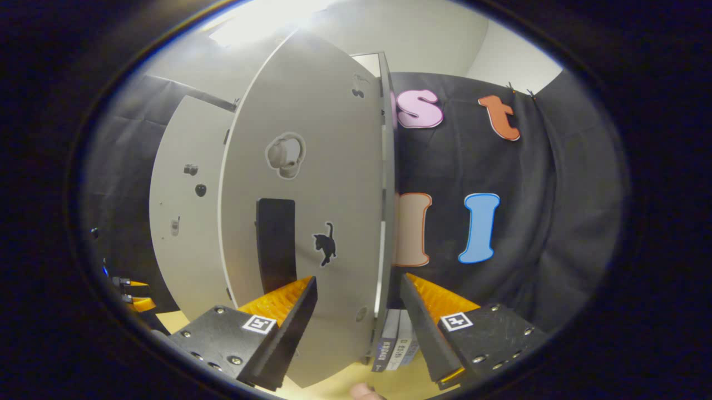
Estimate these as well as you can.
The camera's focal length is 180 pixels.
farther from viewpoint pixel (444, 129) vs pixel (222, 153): pixel (444, 129)
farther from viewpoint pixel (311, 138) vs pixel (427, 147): pixel (427, 147)
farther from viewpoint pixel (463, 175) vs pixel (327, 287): pixel (463, 175)
